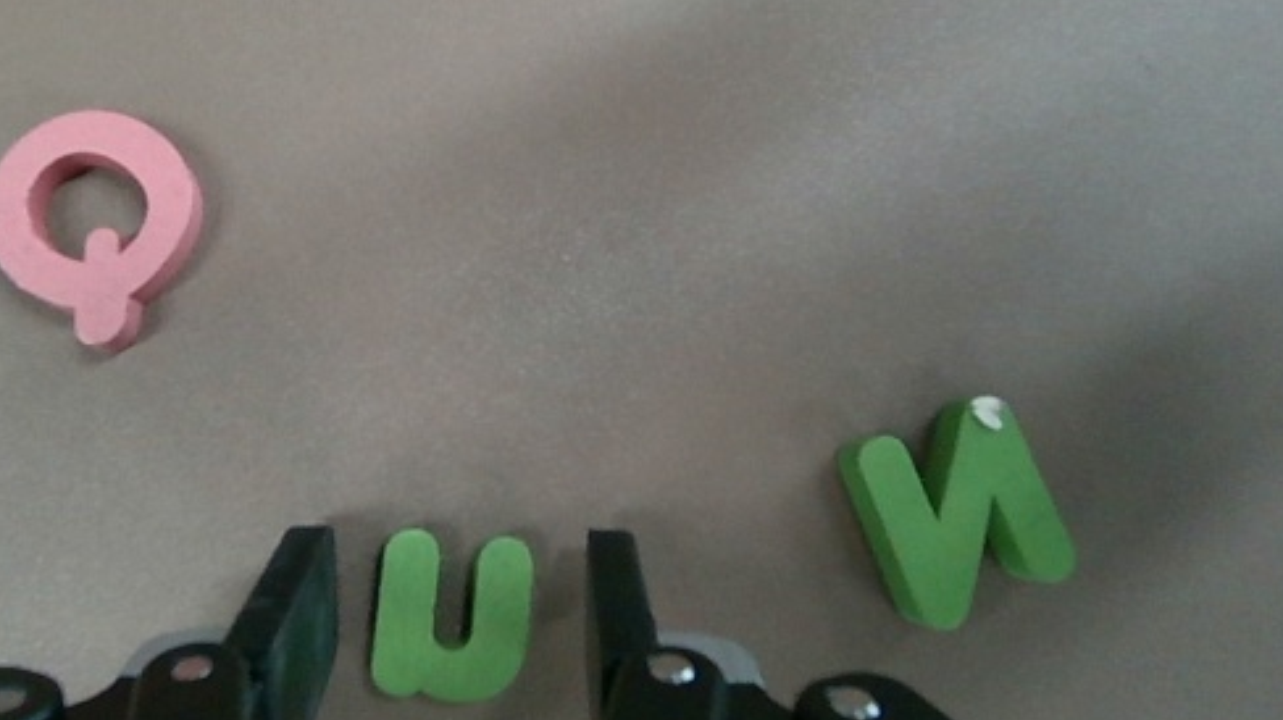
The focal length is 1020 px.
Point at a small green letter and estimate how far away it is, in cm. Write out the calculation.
Location: (414, 663)
Endpoints: (377, 610), (529, 623)
Apparent span = sqrt((529 - 377)^2 + (623 - 610)^2) = 153 px
True span ≈ 2.3 cm
Depth = focal length * true span / apparent span = 1020 * 2.3 / 153 = 15.3 cm
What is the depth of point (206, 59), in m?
0.179
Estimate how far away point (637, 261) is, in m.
0.178
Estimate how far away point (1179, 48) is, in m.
0.202
